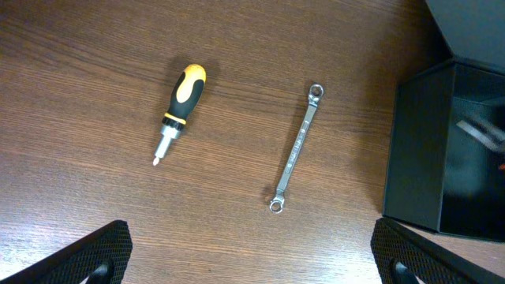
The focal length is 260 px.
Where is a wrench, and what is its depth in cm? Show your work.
Pixel: (316, 91)
Opposite edges: (273, 212), (318, 84)
Apparent span = sqrt((318 - 273)^2 + (212 - 84)^2) = 136 px
Actual span ≈ 17.0 cm
Distance from the camera = focal length * actual span / apparent span = 260 * 17.0 / 136 = 32.5 cm
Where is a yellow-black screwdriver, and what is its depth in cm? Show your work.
Pixel: (188, 89)
Opposite edges: (154, 165), (199, 65)
Apparent span = sqrt((199 - 154)^2 + (165 - 65)^2) = 110 px
Actual span ≈ 12.1 cm
Distance from the camera = focal length * actual span / apparent span = 260 * 12.1 / 110 = 28.6 cm
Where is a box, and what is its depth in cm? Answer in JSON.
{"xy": [424, 182], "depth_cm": 28.1}
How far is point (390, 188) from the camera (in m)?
0.330
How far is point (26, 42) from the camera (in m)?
0.280
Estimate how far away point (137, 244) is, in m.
0.283
